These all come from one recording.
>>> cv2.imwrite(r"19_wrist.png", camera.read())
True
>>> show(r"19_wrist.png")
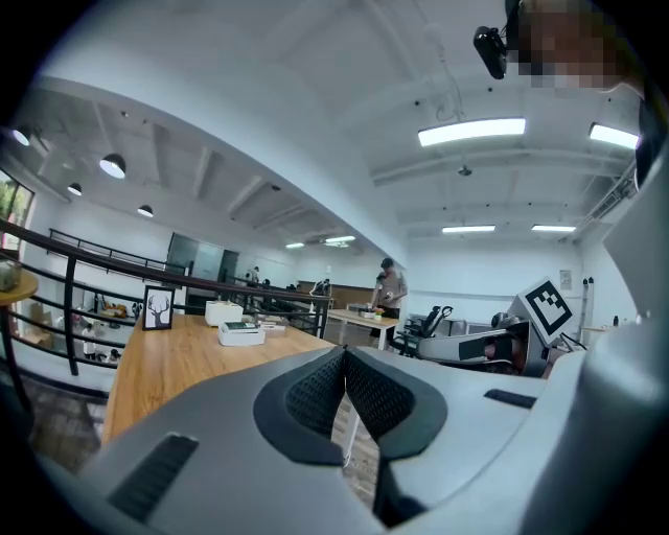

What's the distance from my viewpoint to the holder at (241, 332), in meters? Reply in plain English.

The camera is 0.66 metres from the holder at (241, 332).

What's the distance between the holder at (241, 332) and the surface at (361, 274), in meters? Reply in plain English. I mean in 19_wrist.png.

5.36 metres

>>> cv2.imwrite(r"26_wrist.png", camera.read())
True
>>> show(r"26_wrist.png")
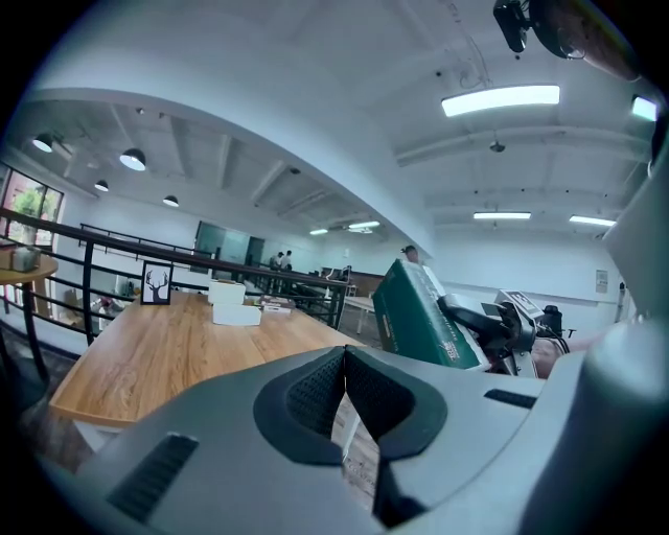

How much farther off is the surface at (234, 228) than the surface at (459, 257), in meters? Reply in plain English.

Approximately 1.45 metres.

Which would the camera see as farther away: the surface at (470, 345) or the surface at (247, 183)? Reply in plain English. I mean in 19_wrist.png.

The surface at (247, 183) is farther.

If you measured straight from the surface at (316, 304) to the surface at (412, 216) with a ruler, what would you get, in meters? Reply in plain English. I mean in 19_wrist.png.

Straight line: 3.75 metres.

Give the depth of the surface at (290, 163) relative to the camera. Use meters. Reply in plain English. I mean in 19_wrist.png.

1.60 metres from the camera.

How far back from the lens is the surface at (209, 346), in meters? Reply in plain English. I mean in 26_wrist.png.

Somewhere near 0.41 metres.

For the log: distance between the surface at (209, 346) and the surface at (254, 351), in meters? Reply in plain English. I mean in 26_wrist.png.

Straight line: 0.16 metres.

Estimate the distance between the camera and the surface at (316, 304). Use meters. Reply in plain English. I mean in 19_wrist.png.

About 2.07 metres.

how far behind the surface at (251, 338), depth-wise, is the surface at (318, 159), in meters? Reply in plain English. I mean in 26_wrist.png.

Approximately 1.03 metres.

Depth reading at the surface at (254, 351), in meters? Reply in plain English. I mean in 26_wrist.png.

Close to 0.48 metres.

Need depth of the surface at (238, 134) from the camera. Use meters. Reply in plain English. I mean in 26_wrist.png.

That's 1.08 metres.

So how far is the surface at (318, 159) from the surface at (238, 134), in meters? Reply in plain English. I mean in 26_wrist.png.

Looks like 0.87 metres.

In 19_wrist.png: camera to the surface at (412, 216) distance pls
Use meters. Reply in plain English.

4.22 metres.

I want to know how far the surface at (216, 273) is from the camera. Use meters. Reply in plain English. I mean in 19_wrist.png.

5.37 metres from the camera.

